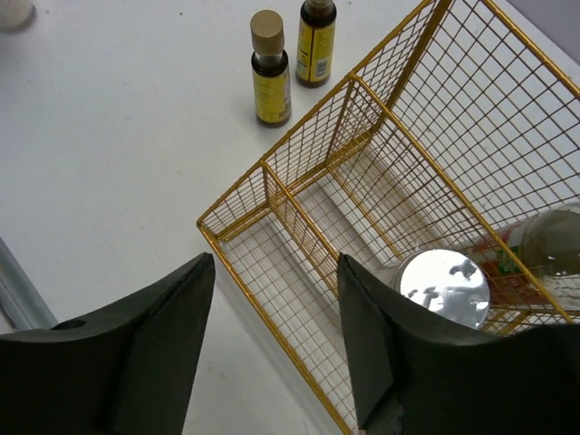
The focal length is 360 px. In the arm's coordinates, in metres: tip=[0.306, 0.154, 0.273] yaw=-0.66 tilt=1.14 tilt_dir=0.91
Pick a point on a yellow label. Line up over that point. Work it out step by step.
Yellow label: pixel (314, 41)
Where the gripper would land: (280, 295)
Offset right in the picture ≈ 0.032 m
Offset up in the picture ≈ 0.258 m
Picture right, in the arm's axes = (cos(yaw), sin(yaw)) = (cos(-0.66), sin(-0.66)) = (0.790, -0.613)
Picture up, in the arm's axes = (-sin(yaw), cos(yaw)) = (0.613, 0.790)
Move = offset right * picture right + offset up * picture up = 0.032 * (0.790, -0.613) + 0.258 * (0.613, 0.790) = (0.183, 0.184) m
Target = tip + move = (0.306, 0.154) + (0.183, 0.184) = (0.489, 0.338) m
Length of the move = sqrt(0.183^2 + 0.184^2) = 0.260 m
Lined up already (within 0.02 m)? 0.260 >= 0.02, so no
